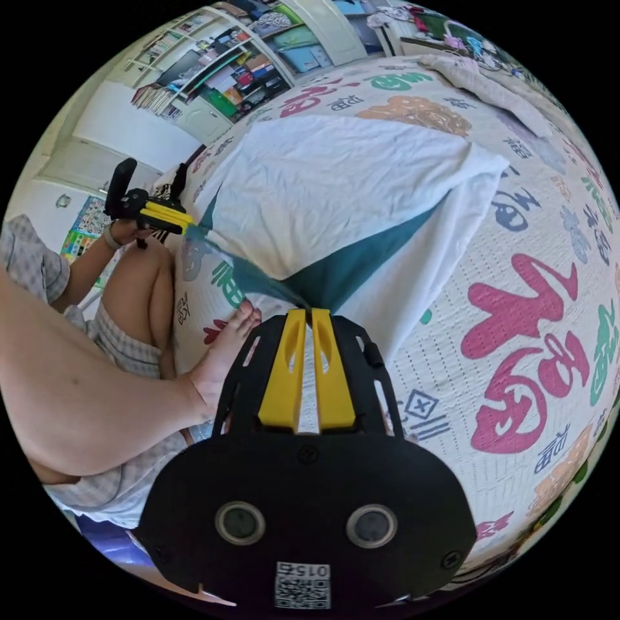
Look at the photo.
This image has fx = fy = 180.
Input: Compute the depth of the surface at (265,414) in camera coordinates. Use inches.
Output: 2.4 in.
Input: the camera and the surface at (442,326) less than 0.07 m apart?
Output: No.
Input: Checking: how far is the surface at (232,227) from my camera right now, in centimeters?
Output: 27.3 cm.
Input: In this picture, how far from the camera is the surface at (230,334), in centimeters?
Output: 26.5 cm.
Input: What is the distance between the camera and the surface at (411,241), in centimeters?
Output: 15.3 cm.
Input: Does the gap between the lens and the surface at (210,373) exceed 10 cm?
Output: Yes.
